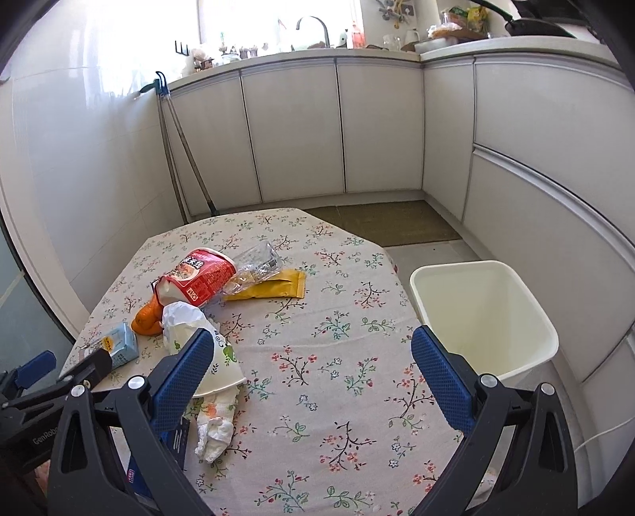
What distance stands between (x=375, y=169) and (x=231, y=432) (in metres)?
1.132

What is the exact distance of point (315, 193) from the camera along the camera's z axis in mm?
1138

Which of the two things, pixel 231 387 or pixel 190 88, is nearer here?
pixel 231 387

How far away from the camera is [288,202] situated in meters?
1.173

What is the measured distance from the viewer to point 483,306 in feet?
1.334

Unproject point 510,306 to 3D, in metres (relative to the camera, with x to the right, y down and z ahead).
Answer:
(0.366, 0.081, 0.338)

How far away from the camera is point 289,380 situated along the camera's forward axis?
0.255 metres

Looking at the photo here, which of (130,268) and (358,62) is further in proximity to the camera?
(358,62)

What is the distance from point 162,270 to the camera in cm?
45.0

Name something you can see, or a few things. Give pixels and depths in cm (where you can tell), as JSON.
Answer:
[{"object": "cup", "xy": [214, 357]}, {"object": "cream waste bin", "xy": [492, 317], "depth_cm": 39.0}]

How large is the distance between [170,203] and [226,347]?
3.143 ft

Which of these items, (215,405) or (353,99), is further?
(353,99)

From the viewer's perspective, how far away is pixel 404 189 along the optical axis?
1.146m

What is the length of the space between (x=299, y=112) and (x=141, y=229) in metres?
0.791

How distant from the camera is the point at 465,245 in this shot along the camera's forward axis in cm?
85.7

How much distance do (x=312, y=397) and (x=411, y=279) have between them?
233 millimetres

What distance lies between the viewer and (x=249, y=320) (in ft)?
1.091

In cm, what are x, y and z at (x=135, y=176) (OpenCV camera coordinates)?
(-66.0, -32.2, 69.2)
